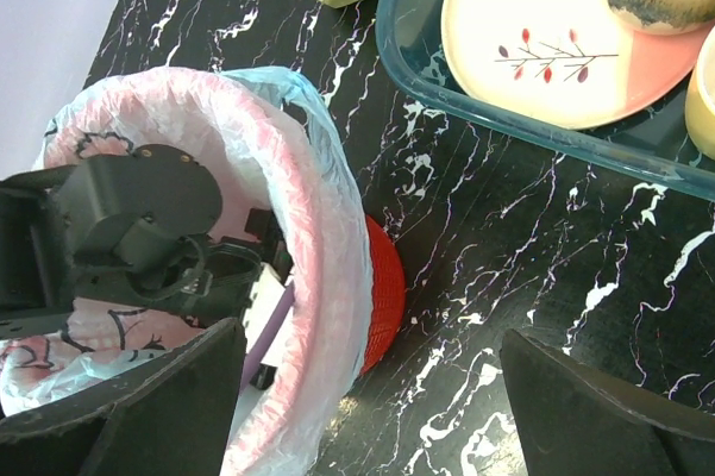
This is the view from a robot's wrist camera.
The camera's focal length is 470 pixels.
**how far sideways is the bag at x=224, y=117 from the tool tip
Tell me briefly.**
Looks like 7.7 cm left.

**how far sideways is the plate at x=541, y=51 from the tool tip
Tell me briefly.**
Looks like 13.9 cm right.

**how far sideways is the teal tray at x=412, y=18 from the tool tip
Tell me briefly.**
Looks like 3.5 cm right.

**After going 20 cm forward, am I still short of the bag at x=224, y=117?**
no

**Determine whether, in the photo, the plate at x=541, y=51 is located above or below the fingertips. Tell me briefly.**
In the photo, the plate at x=541, y=51 is above the fingertips.

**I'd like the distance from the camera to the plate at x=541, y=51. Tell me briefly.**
About 37.3 cm from the camera.

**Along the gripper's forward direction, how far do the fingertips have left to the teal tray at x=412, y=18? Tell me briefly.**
About 33.0 cm.

